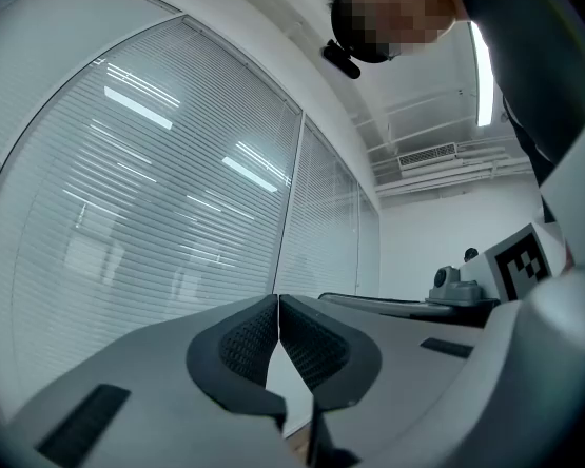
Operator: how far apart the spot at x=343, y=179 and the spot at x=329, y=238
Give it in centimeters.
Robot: 66.9 centimeters
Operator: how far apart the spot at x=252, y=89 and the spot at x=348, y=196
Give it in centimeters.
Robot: 121.6 centimeters
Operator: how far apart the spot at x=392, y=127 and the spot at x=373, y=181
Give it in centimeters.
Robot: 96.2 centimeters
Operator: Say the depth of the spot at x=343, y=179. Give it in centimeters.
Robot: 143.9 centimeters
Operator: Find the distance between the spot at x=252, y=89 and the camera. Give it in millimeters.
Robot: 658 millimeters
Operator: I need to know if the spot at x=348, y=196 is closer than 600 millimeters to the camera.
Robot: no
